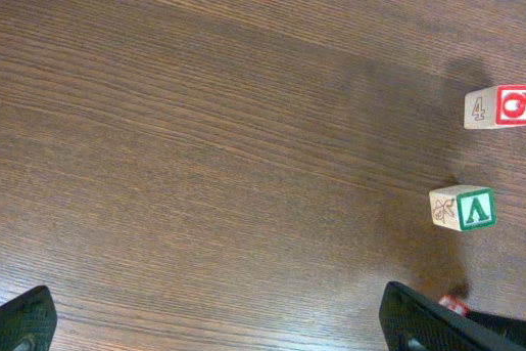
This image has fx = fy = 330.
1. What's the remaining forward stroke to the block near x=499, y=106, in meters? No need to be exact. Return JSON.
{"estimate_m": 0.18}
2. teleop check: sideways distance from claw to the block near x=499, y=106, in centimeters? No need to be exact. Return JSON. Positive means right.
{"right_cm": 21}
